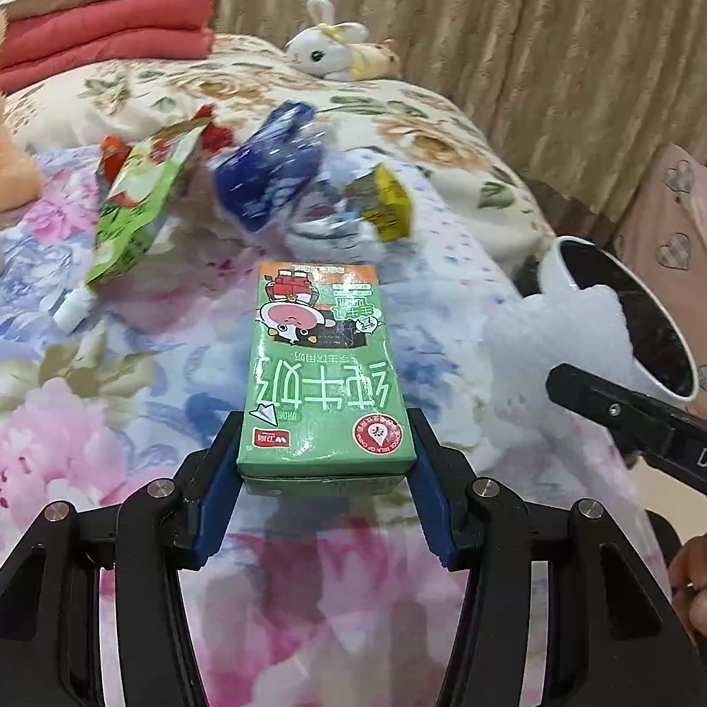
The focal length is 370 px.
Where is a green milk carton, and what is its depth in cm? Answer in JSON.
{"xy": [325, 421], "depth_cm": 9.9}
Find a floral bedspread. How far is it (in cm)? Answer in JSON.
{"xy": [325, 603], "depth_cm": 10.7}
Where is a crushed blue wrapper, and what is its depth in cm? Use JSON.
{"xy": [271, 168], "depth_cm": 18.2}
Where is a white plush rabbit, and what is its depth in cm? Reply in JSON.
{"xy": [331, 52], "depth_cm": 63.4}
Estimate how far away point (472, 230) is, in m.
0.457
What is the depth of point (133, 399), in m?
0.153
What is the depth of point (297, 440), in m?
0.094
